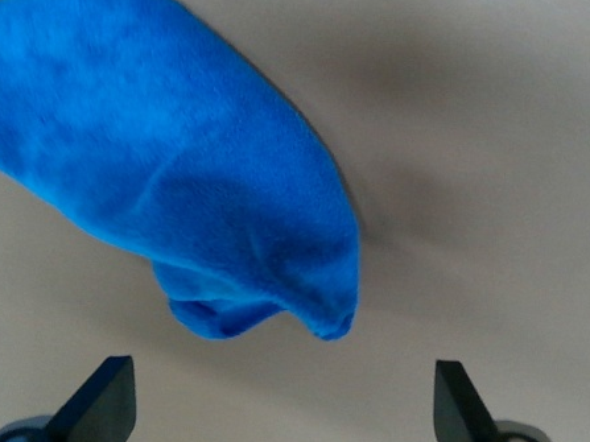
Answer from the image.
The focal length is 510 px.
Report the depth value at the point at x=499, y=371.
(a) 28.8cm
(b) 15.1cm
a
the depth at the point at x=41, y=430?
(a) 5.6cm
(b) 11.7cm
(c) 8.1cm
b
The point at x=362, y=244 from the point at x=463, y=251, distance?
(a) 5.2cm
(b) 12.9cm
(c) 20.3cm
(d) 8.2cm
a
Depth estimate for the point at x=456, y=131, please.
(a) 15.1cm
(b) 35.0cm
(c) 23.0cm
c
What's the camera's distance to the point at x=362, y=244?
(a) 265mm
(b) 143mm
a
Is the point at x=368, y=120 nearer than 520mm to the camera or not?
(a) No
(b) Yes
b
